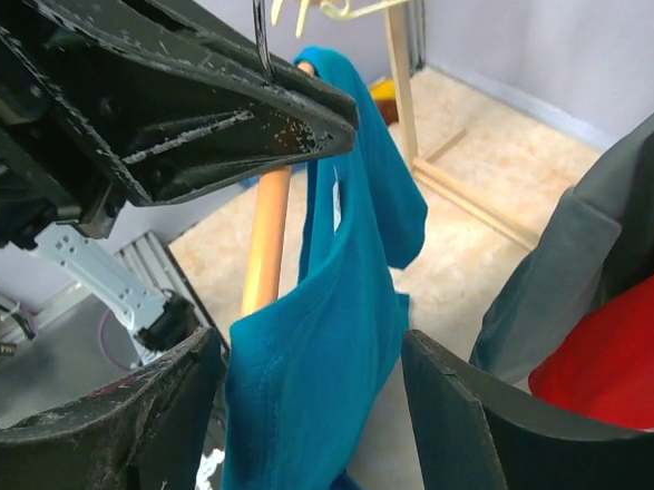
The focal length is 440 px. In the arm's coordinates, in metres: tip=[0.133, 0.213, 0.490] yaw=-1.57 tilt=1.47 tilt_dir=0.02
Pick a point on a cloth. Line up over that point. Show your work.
Cloth: at (314, 356)
Spot straight below the gripper: (332, 368)
Error right in the picture ≈ -0.005 m
Error up in the picture ≈ 0.002 m
Picture right, in the arm's axes = (cos(yaw), sin(yaw)) = (cos(-1.57), sin(-1.57)) = (0.001, -1.000)
Picture up, in the arm's axes = (-sin(yaw), cos(yaw)) = (1.000, 0.001)
Move = error right × picture right + error up × picture up = -0.005 × (0.001, -1.000) + 0.002 × (1.000, 0.001) = (0.002, 0.005) m
Goal = tip + move = (0.133, 0.213) + (0.002, 0.005) = (0.135, 0.218) m
Length of the move = √(0.002² + 0.005²) = 0.005 m
Already lined up (within 0.02 m)? 0.005 < 0.02, so yes
